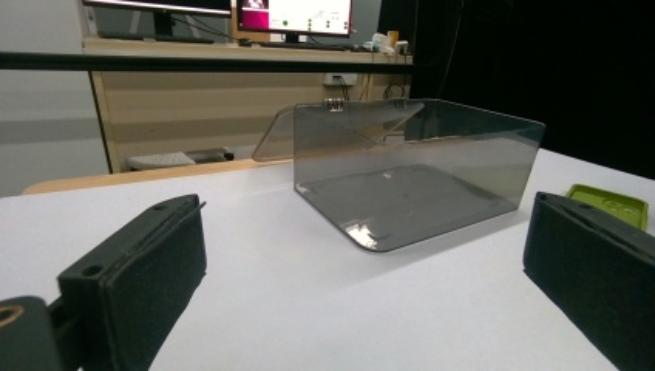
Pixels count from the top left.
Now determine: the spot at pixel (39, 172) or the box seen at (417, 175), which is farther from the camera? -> The spot at pixel (39, 172).
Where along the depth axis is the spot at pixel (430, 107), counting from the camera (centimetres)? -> Its depth is about 47.4 cm.
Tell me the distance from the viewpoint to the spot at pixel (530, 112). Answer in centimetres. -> I'd say 117.3 cm.
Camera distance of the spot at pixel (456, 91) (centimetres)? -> Looks like 145.2 cm.
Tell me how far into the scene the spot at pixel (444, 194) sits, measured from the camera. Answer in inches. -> The depth is 11.8 in.
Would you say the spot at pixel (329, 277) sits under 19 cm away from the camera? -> no
